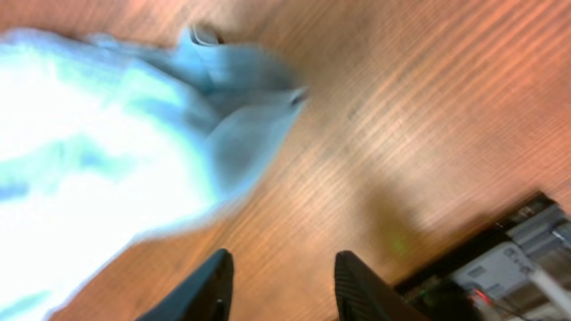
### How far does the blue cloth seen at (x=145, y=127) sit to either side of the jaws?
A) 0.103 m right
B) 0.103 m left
B

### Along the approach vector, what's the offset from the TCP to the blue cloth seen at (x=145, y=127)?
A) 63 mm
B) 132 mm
B

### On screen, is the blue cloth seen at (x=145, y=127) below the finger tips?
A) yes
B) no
B

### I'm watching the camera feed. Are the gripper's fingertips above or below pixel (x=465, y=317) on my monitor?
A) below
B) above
B

